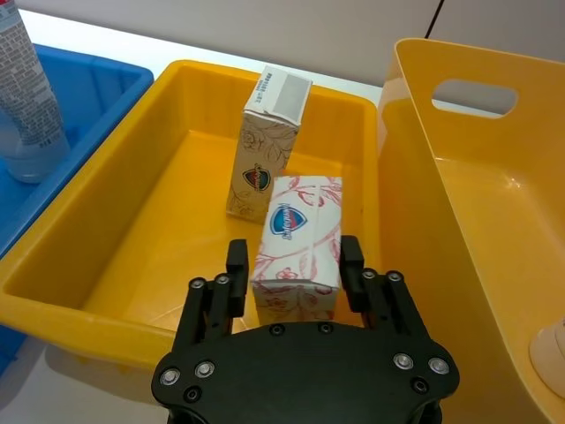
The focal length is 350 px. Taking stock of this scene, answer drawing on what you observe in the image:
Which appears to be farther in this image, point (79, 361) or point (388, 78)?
point (388, 78)

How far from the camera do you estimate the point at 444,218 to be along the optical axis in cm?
15.5

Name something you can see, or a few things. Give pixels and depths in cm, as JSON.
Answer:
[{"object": "carton", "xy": [298, 244], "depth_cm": 14.9}]

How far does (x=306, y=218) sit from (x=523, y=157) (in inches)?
12.37

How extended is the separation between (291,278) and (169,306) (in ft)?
0.40

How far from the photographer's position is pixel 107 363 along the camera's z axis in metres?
0.20

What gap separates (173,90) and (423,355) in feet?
0.88

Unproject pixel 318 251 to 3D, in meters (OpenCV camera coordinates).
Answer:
(0.014, 0.017, 0.147)

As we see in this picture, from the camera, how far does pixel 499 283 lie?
0.905 ft

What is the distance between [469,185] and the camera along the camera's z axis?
35.1 centimetres

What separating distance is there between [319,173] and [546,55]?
32.3cm

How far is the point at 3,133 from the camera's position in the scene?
0.705 ft

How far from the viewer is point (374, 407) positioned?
0.301ft

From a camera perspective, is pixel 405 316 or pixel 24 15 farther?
pixel 24 15

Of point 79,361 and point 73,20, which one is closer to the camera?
point 79,361

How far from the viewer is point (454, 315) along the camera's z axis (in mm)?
143

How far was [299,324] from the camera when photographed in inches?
4.64

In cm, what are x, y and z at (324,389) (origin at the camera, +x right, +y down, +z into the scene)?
(1.1, 5.0, 9.6)
